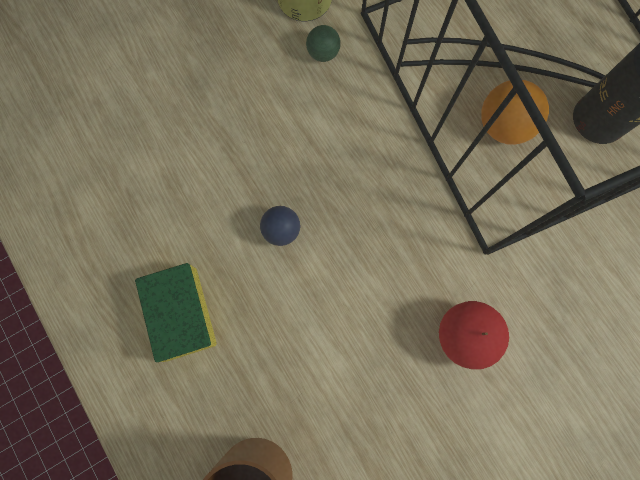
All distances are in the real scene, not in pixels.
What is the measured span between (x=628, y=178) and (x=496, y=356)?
20.6 cm

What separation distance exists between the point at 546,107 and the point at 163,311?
1.466 ft

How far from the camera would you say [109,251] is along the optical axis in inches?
21.89

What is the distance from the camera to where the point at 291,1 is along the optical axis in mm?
581

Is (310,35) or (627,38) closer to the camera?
(310,35)

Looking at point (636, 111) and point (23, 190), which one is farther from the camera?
point (23, 190)

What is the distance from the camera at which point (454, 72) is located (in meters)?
0.60

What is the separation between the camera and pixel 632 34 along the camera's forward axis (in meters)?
0.61

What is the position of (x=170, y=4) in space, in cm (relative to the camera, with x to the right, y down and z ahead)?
(-18.2, -28.7, 62.0)

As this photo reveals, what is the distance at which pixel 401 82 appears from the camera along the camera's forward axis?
1.935ft

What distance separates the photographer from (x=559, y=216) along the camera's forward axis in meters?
0.48

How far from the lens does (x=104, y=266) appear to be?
1.813ft

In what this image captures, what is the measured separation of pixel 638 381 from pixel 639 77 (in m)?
0.30

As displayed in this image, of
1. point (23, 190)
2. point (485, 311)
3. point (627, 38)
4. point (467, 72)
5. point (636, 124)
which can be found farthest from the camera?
point (627, 38)

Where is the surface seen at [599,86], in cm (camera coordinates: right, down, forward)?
(29.1, -16.0, 53.0)

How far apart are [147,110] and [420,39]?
33.2 cm

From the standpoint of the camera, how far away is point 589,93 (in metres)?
0.55
